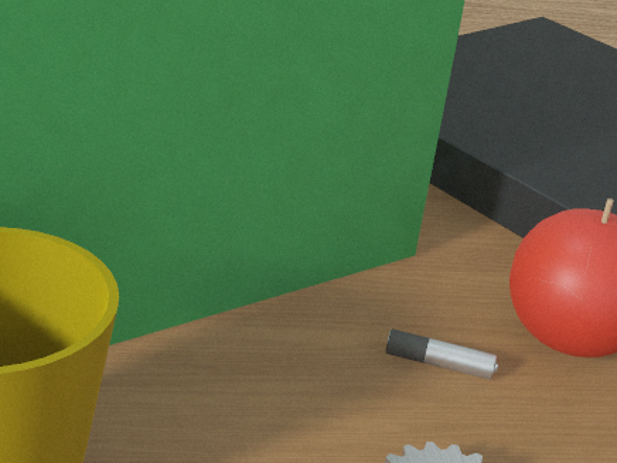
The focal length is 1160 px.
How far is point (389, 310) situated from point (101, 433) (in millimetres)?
146

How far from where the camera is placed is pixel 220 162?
44.3 centimetres

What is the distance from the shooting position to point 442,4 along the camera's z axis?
1.551ft

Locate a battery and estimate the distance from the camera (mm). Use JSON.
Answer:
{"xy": [442, 354], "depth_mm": 463}

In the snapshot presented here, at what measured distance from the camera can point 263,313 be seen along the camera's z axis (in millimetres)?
487

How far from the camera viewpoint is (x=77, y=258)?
1.203 ft

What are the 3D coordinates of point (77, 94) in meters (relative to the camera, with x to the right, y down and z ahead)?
(-0.077, -0.046, 0.391)

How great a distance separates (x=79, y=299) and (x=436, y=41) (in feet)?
0.64

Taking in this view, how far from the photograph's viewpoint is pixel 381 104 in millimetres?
480

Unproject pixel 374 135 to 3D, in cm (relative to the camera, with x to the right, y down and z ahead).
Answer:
(2.8, -4.0, 48.6)

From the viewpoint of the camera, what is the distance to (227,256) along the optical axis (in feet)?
1.54

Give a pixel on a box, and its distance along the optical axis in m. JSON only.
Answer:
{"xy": [610, 138], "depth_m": 0.617}

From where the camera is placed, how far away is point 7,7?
36.2 centimetres

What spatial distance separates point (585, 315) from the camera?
1.490 feet

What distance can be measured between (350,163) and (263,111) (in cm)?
5.7
